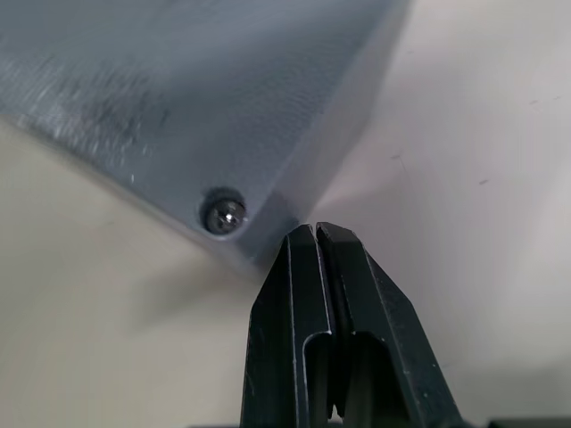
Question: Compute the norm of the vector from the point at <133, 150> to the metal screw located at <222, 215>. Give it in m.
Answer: 0.026 m

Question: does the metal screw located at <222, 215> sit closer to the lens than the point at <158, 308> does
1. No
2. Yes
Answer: 2

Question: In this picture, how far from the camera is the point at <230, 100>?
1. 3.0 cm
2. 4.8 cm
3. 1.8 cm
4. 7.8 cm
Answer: 4

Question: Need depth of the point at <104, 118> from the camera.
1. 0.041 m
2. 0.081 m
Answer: 2

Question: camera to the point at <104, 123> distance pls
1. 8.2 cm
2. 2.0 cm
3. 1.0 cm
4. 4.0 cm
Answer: 1

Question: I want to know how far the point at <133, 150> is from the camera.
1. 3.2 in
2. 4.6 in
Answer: 1

